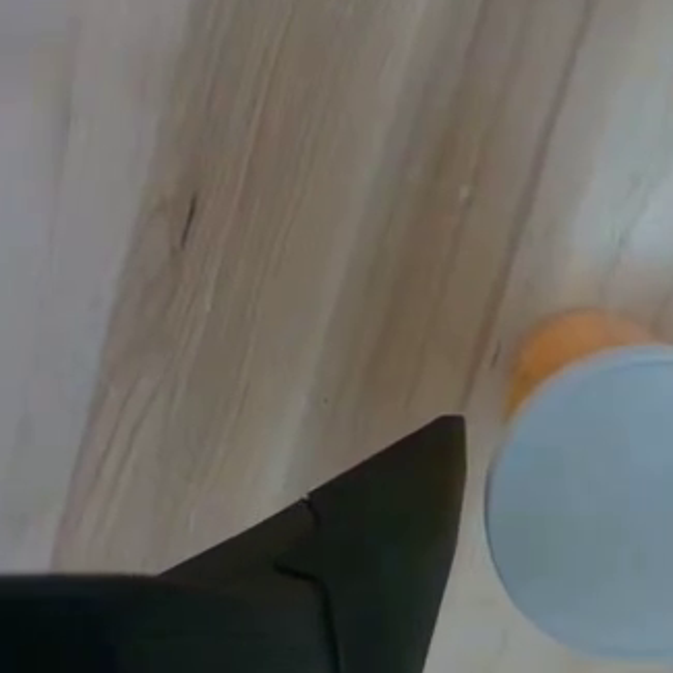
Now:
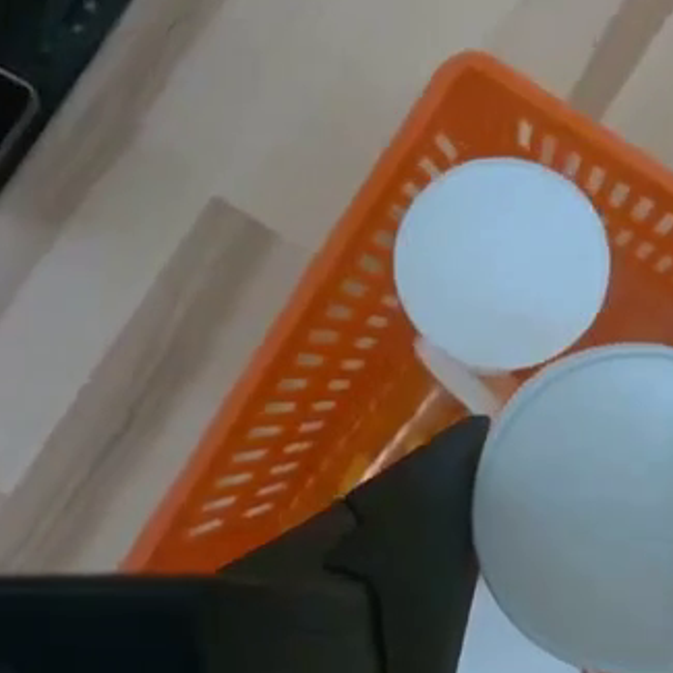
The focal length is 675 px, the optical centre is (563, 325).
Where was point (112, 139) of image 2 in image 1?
out of view
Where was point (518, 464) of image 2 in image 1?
moved
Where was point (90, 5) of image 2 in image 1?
out of view
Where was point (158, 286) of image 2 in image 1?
out of view
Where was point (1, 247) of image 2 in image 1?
out of view
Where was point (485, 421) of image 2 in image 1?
on the gripper
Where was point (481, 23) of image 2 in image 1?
out of view
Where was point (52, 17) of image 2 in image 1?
out of view
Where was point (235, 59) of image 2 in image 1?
out of view
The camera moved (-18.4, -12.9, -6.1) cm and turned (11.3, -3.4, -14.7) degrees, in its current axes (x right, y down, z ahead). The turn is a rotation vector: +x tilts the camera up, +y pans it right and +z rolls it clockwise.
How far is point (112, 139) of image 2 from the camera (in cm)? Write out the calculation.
Same point in image 1: out of view, so can't triangulate
Depth by eye ≈ 20.3 cm
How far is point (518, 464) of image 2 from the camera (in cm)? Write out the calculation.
Same point in image 1: it moved, so can't triangulate
Depth by eye ≈ 9.0 cm
